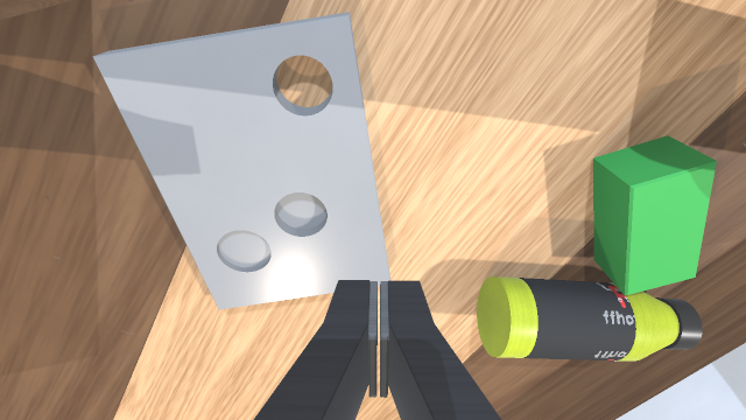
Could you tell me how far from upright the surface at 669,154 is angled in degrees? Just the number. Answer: 0
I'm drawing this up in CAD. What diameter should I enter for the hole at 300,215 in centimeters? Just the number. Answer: 2.6
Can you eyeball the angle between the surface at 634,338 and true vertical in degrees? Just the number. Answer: 68
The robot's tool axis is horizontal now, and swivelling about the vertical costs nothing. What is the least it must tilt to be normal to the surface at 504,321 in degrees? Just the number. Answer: 0
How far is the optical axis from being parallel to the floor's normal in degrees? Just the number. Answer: 32
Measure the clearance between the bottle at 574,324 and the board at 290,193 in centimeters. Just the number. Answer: 5.9
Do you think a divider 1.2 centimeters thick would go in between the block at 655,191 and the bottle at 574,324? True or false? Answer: false
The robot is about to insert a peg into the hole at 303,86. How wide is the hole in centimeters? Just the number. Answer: 2.4
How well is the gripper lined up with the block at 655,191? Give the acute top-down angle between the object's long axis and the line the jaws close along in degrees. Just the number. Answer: 73
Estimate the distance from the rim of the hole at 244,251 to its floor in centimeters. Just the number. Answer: 0.3
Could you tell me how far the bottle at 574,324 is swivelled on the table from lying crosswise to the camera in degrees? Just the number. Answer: 7
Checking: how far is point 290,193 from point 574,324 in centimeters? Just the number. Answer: 16.2
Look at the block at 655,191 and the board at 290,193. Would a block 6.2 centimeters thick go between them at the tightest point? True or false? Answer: true
